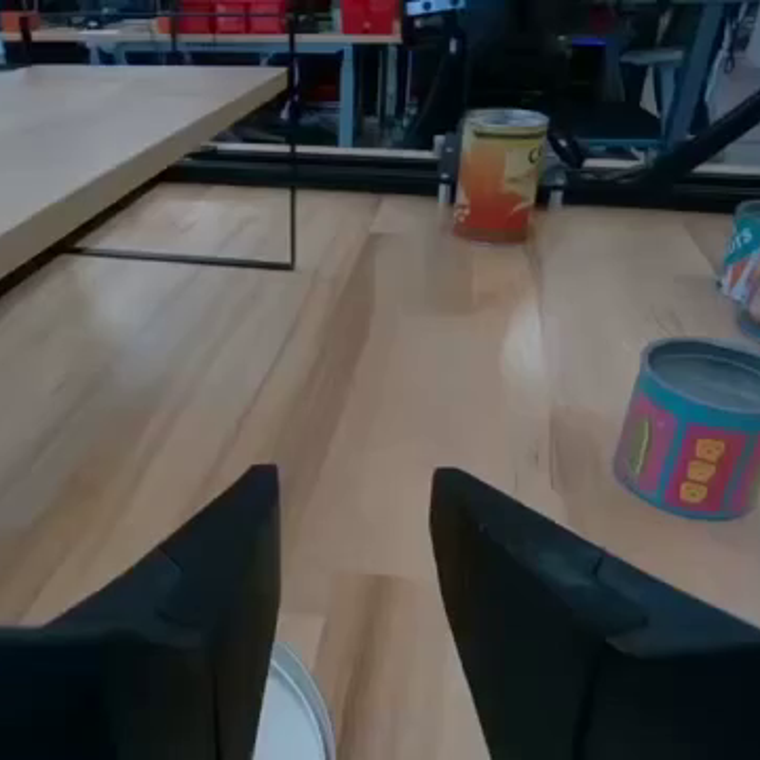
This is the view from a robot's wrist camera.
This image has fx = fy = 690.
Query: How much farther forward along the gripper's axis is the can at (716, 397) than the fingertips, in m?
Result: 0.18 m
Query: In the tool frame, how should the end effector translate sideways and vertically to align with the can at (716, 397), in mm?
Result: 168 mm to the right; 51 mm down
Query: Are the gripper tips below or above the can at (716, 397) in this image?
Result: below
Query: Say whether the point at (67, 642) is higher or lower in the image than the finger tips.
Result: lower
